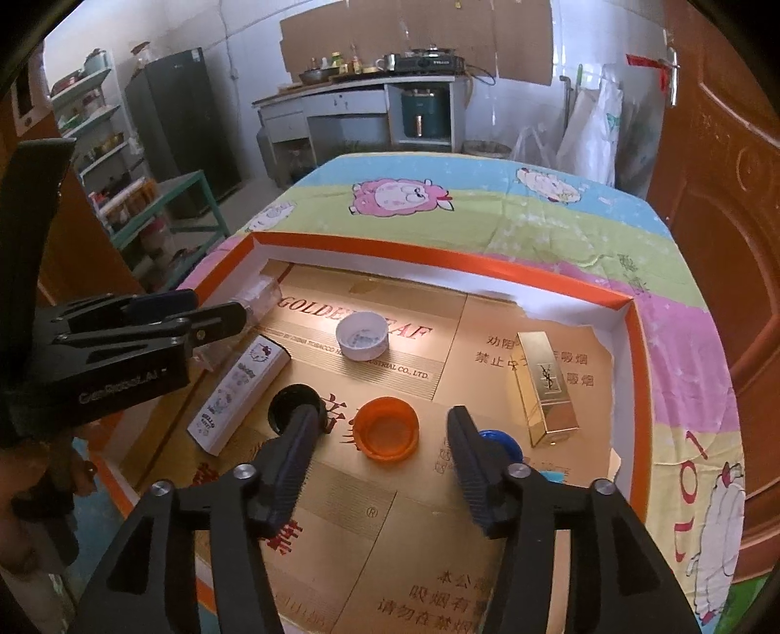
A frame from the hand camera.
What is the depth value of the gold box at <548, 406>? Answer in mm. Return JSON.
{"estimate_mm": 120}

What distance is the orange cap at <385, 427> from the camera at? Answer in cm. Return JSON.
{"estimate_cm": 14.2}

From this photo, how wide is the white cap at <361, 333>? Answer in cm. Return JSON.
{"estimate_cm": 3.0}

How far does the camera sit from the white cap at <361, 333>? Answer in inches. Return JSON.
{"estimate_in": 6.8}

